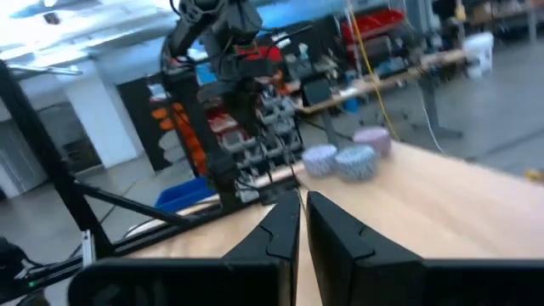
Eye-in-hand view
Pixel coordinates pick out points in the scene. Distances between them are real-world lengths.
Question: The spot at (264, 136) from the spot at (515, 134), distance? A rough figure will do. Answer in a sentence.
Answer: It's about 7 feet.

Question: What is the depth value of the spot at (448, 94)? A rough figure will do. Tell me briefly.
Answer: Looks like 13 feet.

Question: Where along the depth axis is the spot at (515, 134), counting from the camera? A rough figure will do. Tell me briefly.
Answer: Around 8 feet.

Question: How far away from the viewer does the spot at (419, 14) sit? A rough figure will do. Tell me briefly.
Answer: About 15 feet from the camera.

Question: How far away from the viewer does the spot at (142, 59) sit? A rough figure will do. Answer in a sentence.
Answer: I'd say 16 feet.

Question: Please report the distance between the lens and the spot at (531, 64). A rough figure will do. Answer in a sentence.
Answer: The spot at (531, 64) sits about 13 feet away.

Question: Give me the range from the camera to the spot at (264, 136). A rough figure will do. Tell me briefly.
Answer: About 8 feet from the camera.

